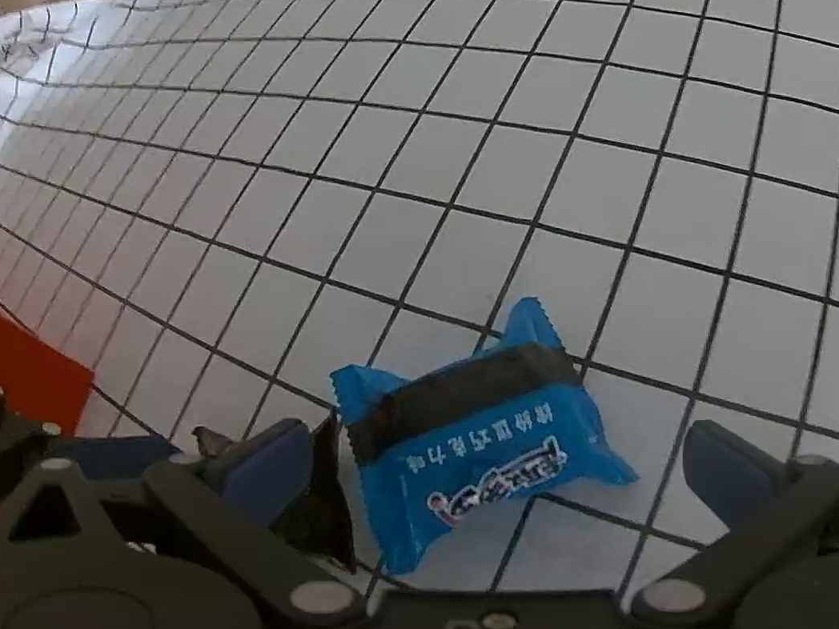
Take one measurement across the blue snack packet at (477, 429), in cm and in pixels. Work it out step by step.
True size ~ 7.2 cm
Endpoints: (359, 478), (583, 386)
Size in pixels = sqrt((583 - 359)**2 + (478 - 386)**2) = 242 px
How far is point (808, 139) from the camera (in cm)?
21.9
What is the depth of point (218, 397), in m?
0.225
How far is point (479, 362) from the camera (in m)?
0.166
